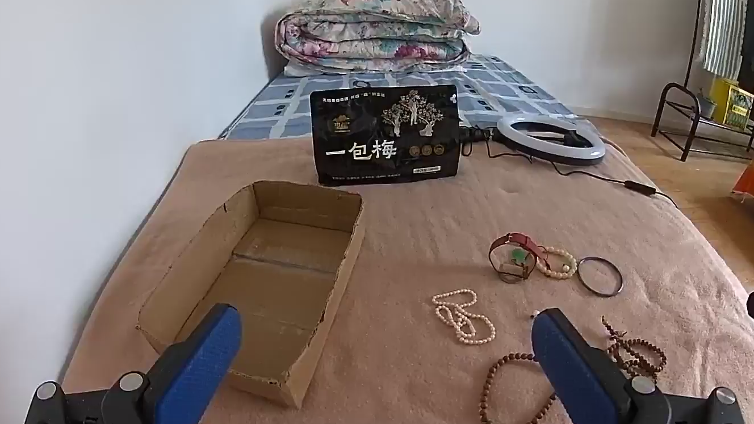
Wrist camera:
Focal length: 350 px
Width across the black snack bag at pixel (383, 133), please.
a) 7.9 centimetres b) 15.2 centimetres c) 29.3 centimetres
b
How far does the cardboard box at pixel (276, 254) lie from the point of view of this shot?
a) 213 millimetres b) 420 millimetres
b
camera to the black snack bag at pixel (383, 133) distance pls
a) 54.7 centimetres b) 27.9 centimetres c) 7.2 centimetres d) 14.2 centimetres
a
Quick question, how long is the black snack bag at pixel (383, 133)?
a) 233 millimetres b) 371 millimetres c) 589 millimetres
a
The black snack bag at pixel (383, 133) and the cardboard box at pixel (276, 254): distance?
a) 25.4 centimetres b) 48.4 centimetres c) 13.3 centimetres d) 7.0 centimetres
a
